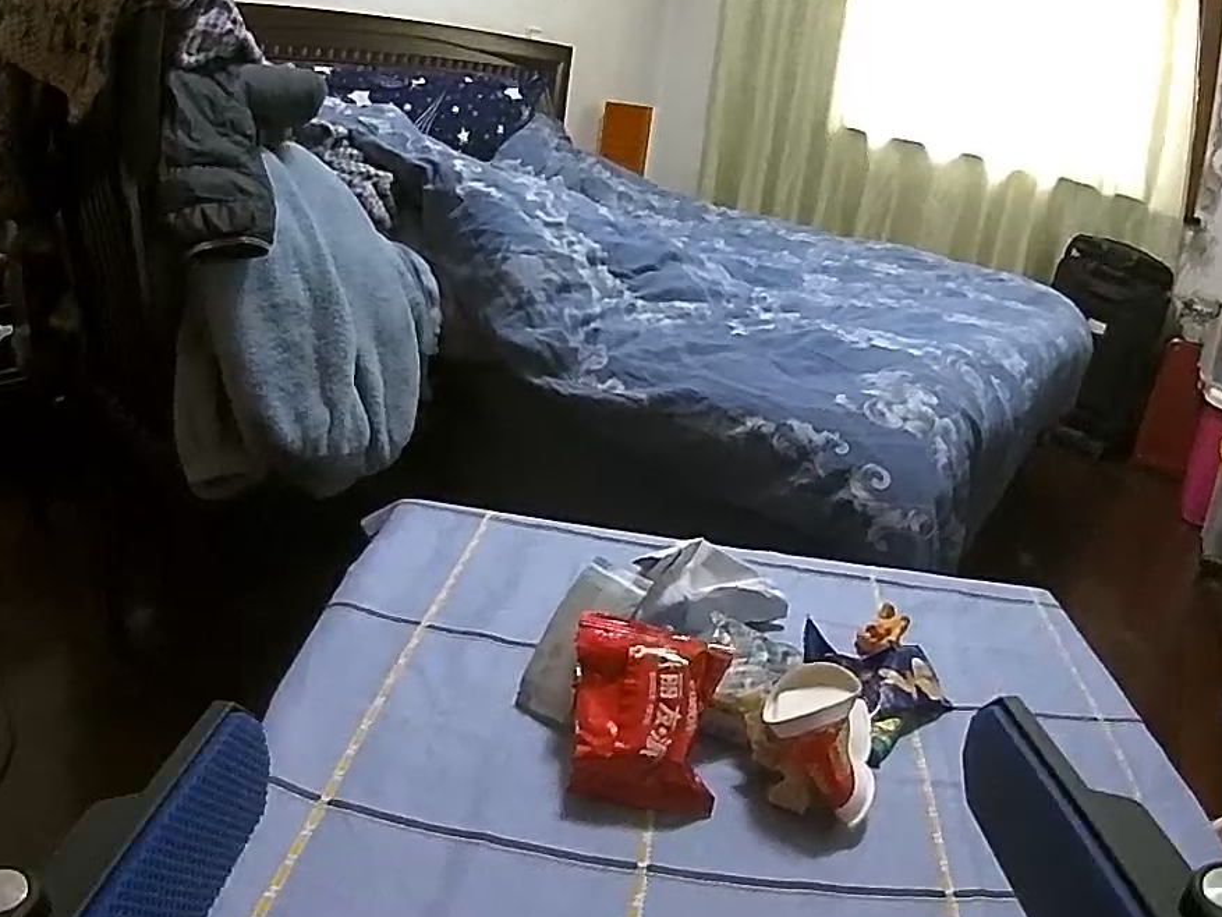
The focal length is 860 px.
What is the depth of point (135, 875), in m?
0.075
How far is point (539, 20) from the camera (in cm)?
298.8
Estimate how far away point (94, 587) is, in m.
1.282
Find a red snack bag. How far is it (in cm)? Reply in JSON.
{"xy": [643, 684], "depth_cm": 43.3}
